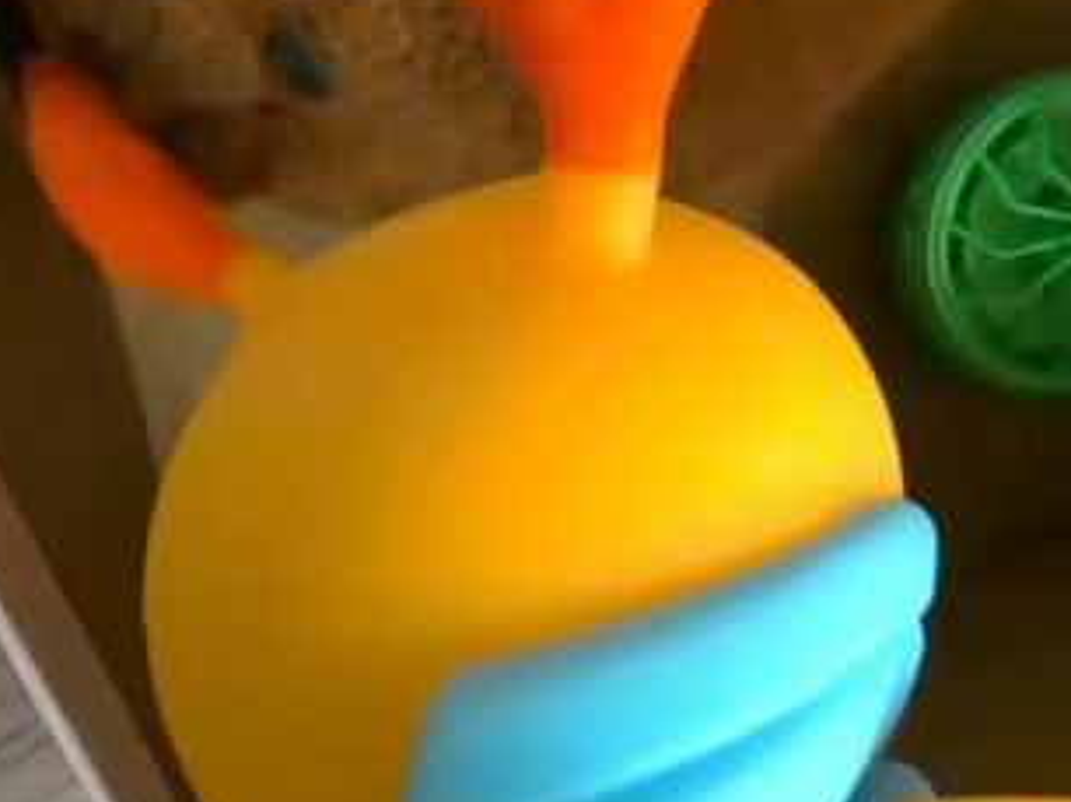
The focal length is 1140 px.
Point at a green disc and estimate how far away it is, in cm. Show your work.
Location: (1058, 246)
Edge pixels: (1060, 71), (1060, 393)
Apparent size = 393 - 71 = 322 px
Physical size ≈ 5.0 cm
Depth = focal length × physical size / apparent size = 1140 × 5.0 / 322 = 17.7 cm
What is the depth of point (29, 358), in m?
0.121
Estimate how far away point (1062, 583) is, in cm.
19.5
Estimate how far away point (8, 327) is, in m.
0.117
